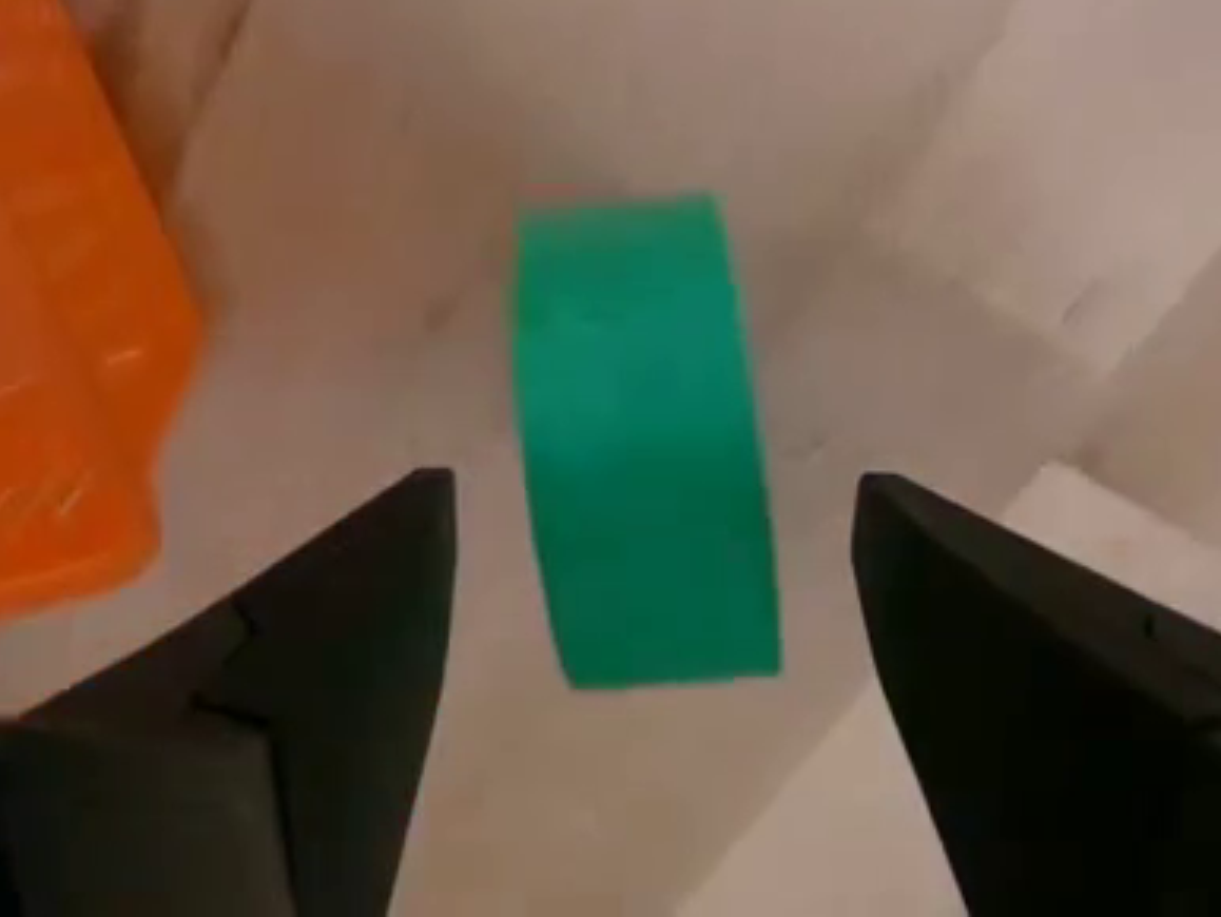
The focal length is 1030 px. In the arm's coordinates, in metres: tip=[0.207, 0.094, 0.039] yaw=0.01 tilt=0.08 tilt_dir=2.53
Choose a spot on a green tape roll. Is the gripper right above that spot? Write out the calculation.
Green tape roll: pixel (643, 437)
Where the gripper would land: (669, 521)
Error right in the picture ≈ -0.003 m
Error up in the picture ≈ 0.011 m
Picture right, in the arm's axes = (cos(yaw), sin(yaw)) = (cos(0.01), sin(0.01)) = (1.000, 0.010)
Picture up, in the arm's axes = (-sin(yaw), cos(yaw)) = (-0.010, 1.000)
Move = error right × picture right + error up × picture up = -0.003 × (1.000, 0.010) + 0.011 × (-0.010, 1.000) = (-0.003, 0.011) m
New position = tip + move = (0.207, 0.094) + (-0.003, 0.011) = (0.204, 0.105) m
Distance to move = √((-0.003)² + 0.011²) = 0.011 m
Lined up (within 0.02 m)? 0.011 < 0.02, so yes
